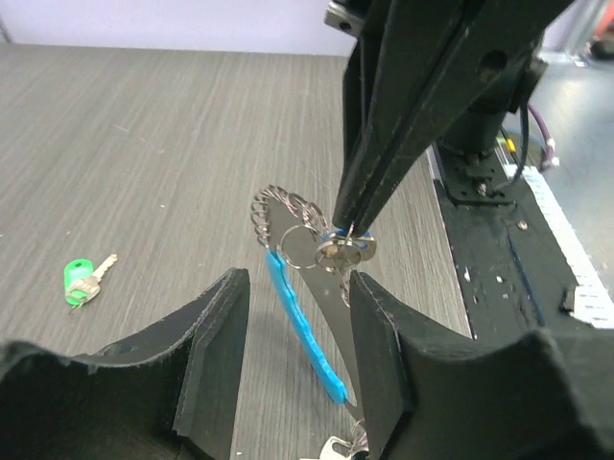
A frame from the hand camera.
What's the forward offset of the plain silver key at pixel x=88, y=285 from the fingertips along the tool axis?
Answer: 8.8 cm
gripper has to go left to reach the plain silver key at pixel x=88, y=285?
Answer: Yes
